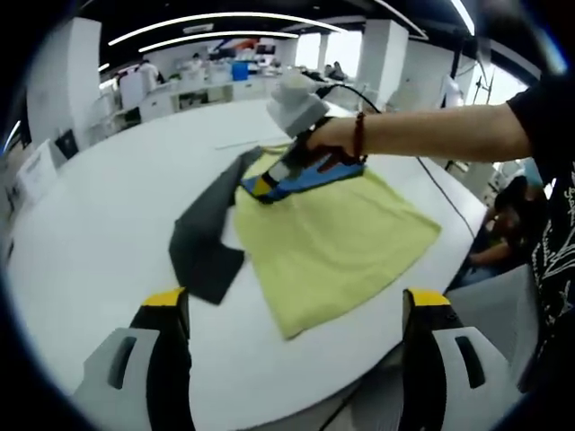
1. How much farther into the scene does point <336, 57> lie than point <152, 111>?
I'd say 276 centimetres.
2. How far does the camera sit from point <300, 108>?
Looks like 22 centimetres.
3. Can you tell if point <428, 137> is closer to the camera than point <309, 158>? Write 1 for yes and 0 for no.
1
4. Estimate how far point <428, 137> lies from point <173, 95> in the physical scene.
The distance is about 259 centimetres.
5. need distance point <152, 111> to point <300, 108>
Straight line: 226 centimetres.
